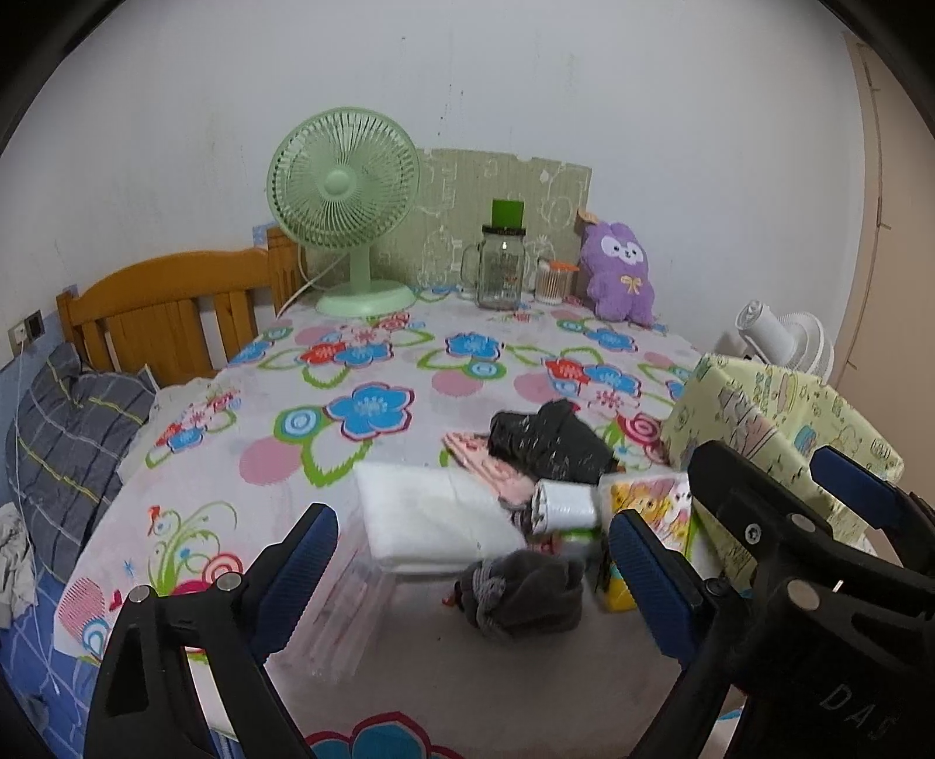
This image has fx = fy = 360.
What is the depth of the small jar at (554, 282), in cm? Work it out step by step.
Actual span ≈ 6.7 cm
Edges: (536, 279), (572, 285)
Span in pixels = √((572 − 536)² + (285 − 279)²) = 36 px
Depth = focal length × actual span ÷ span in pixels = 360 × 6.7 ÷ 36 = 67.0 cm
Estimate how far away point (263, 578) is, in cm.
6.7
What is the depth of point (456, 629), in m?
0.162
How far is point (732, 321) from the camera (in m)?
0.757
